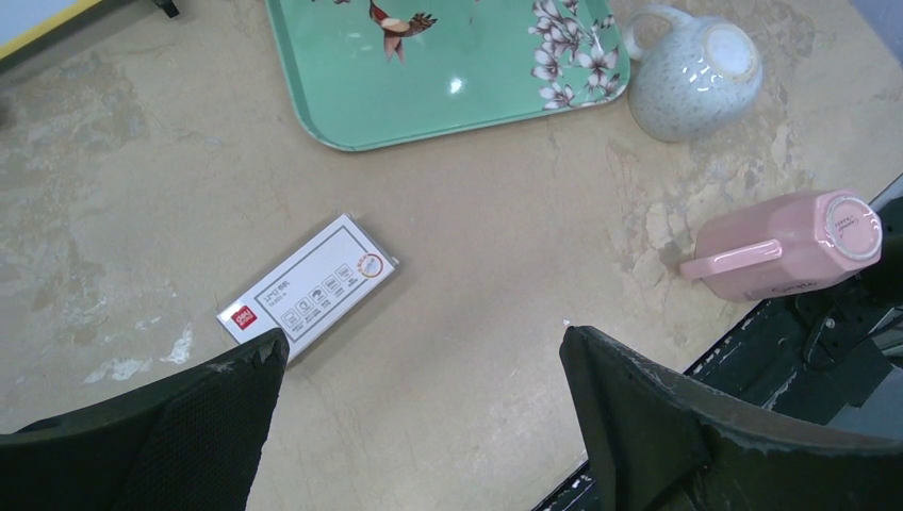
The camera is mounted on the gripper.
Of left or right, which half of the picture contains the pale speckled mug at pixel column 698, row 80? Right.
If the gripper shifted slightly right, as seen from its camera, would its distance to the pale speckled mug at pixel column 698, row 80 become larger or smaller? Smaller.
